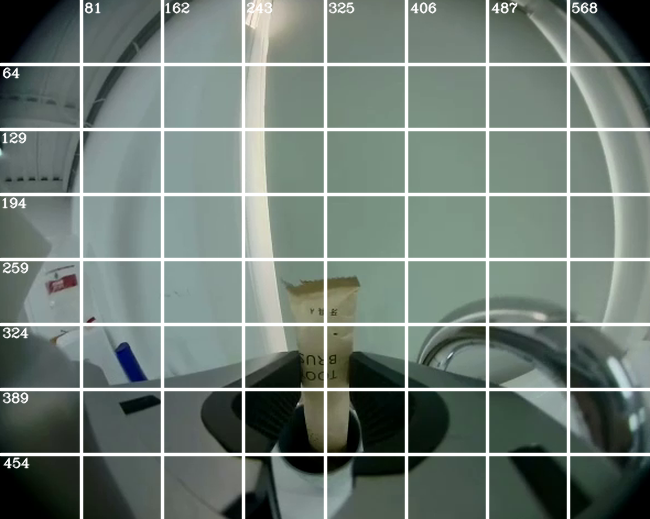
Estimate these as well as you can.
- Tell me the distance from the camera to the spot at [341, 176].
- Somewhere near 28 cm.
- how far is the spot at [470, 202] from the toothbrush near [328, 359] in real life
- 36 cm or so.
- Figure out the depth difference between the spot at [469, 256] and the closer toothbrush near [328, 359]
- The gap is 17 cm.
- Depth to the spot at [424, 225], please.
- I'd estimate 27 cm.
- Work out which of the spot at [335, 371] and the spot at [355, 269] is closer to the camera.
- Looks like the spot at [335, 371].
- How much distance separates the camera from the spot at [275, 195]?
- It's 31 cm away.
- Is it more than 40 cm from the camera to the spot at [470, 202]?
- no
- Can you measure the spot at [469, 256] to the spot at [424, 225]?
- Estimated: 11 cm.
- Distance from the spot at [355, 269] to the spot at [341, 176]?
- approx 17 cm
